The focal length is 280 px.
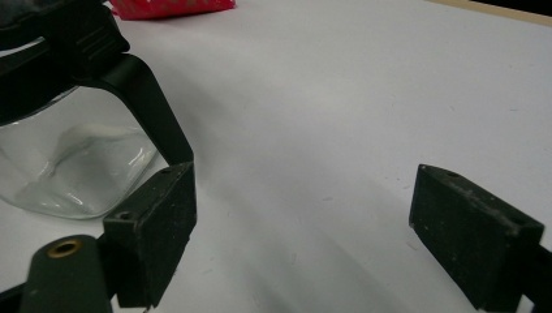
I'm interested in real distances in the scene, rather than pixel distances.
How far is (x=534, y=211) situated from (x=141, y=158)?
0.215m

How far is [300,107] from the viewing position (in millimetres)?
202

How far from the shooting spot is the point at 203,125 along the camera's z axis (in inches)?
7.69

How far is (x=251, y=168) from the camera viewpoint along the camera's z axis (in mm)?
167

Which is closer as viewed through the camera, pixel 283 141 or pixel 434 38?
pixel 283 141

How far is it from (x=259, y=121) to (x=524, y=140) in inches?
6.41

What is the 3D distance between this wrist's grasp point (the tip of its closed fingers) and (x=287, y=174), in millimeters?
51

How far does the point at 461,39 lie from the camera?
0.255 meters

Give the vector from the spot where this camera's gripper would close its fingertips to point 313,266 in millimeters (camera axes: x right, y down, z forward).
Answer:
(8, 43, 14)

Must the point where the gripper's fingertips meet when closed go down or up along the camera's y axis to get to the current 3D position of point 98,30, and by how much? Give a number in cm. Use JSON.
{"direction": "up", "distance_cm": 5.4}

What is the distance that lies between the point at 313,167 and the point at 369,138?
4.3 cm

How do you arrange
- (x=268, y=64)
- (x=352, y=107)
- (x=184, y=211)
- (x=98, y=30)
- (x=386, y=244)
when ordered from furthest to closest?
(x=268, y=64)
(x=352, y=107)
(x=386, y=244)
(x=98, y=30)
(x=184, y=211)

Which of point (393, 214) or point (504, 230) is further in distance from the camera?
point (393, 214)

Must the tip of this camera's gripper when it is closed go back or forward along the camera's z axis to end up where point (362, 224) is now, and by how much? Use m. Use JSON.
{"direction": "forward", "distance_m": 0.026}

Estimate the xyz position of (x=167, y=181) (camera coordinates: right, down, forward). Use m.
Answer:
(-0.030, 0.007, 0.079)

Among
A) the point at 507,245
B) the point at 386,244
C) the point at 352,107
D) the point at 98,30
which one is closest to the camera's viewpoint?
the point at 507,245

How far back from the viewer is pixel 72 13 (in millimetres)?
98

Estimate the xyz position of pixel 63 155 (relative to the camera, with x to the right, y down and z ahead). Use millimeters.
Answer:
(-139, 0, 184)

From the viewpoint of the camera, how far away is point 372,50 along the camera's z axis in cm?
25.1

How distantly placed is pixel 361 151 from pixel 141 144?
141mm

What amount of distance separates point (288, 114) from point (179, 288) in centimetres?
12.6

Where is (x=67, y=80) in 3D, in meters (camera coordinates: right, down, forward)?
(-0.080, -0.029, 0.108)

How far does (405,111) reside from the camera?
19.3 centimetres

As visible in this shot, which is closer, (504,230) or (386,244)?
(504,230)

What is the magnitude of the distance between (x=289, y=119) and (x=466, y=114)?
0.387ft

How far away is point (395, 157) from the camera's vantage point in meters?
0.166

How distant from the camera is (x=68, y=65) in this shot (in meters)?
0.104
